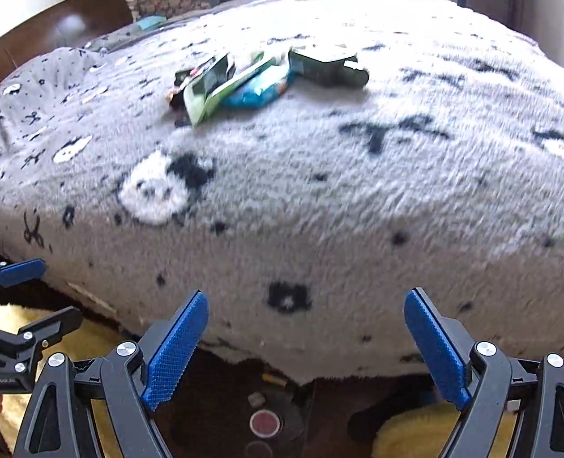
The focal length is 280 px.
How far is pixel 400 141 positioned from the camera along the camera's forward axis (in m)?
0.18

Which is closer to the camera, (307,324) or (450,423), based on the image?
(307,324)

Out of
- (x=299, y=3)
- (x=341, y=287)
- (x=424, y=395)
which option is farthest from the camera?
(x=299, y=3)

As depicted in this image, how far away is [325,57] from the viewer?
23.8 centimetres

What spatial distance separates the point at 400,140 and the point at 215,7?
5.600 feet

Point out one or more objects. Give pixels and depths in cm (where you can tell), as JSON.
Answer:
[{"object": "wooden headboard", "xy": [58, 29]}, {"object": "blanket", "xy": [349, 204], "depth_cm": 15.7}]

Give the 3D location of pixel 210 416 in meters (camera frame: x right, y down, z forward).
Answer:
(-0.159, 0.395, 0.471)

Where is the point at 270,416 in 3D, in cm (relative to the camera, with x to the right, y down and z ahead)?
(-3.0, 37.2, 45.6)

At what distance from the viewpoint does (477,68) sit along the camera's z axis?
10.74 inches

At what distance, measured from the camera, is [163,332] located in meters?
0.09

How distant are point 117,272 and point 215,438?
46.2 centimetres

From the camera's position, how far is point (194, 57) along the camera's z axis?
17.74 inches

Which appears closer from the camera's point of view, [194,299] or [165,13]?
[194,299]

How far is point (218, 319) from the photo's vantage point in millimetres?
205

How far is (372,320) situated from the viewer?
0.521 ft

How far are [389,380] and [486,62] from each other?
23.50 inches

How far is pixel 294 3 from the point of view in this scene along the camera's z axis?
72.7 centimetres

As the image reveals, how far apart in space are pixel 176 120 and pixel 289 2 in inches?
33.96
